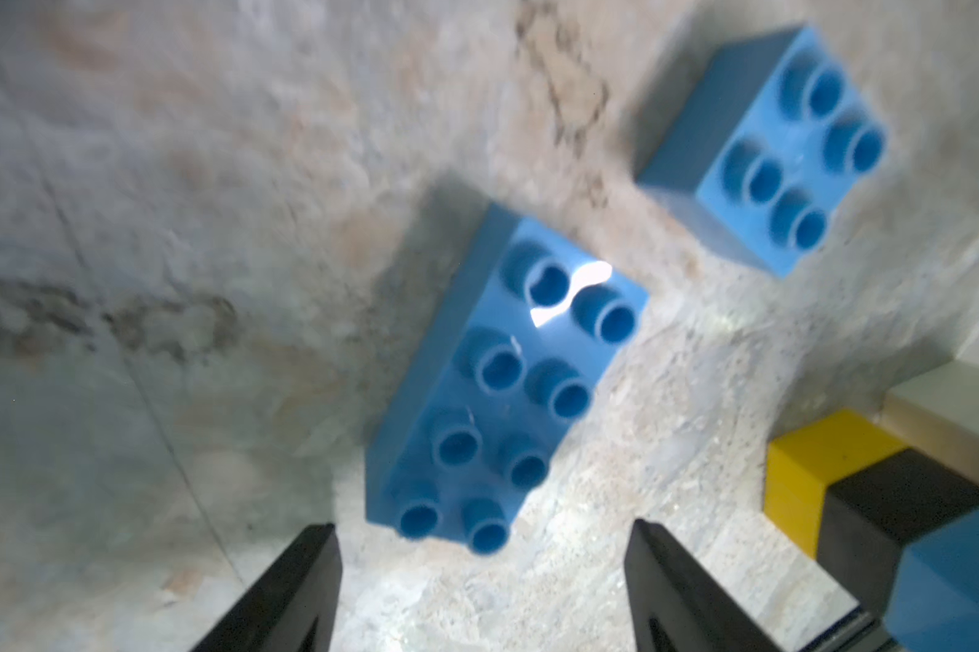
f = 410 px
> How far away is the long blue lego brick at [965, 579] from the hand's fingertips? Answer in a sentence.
The Euclidean distance from the gripper fingertips to the long blue lego brick at [965, 579] is 108 mm.
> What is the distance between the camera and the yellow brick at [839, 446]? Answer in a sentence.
The yellow brick at [839, 446] is at a depth of 126 mm.
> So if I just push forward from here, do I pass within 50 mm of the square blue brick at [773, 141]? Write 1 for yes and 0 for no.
0
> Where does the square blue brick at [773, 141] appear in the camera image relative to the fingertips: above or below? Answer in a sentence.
In the camera image, the square blue brick at [773, 141] is above the fingertips.
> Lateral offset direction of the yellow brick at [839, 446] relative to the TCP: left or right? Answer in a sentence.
In the photo, the yellow brick at [839, 446] is found to the right of the gripper.
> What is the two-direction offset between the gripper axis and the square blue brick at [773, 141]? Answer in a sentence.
The sideways and vertical offset from the gripper's axis to the square blue brick at [773, 141] is 54 mm right and 79 mm up.
